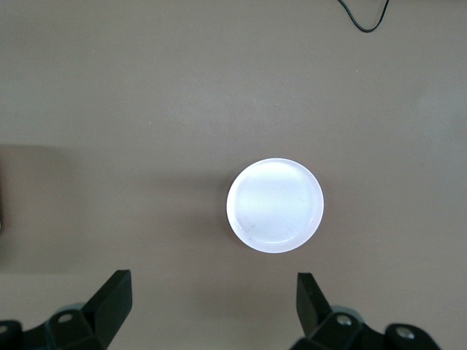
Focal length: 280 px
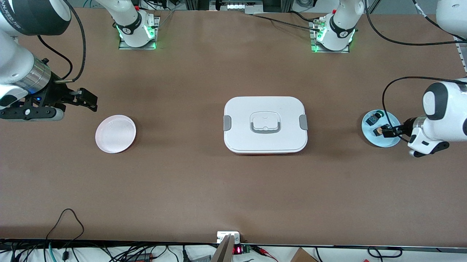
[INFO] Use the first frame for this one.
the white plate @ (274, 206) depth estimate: 55 cm.
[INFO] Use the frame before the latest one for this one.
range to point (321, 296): 12 cm.
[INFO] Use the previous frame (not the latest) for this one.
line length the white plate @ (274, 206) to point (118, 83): 37 cm.
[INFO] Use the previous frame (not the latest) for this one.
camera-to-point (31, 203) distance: 55 cm.
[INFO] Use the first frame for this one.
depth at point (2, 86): 52 cm.
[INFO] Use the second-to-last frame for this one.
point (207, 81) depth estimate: 52 cm.
